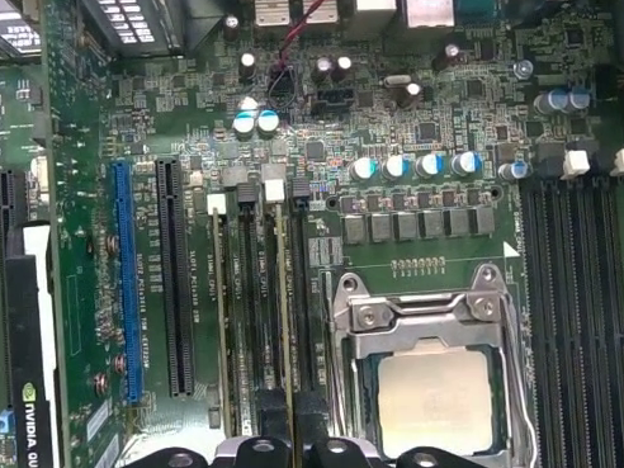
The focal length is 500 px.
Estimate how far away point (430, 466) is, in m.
0.10
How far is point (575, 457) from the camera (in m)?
0.20
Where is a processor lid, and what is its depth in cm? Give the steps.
Pixel: (435, 395)
Edges: (379, 398), (492, 394)
Size in pixels = sqrt((492 - 379)^2 + (398 - 394)^2) = 113 px
Real size: about 4.4 cm
Distance = focal length * real size / size in pixels = 500 * 4.4 / 113 = 19.5 cm
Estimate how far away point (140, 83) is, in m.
0.20
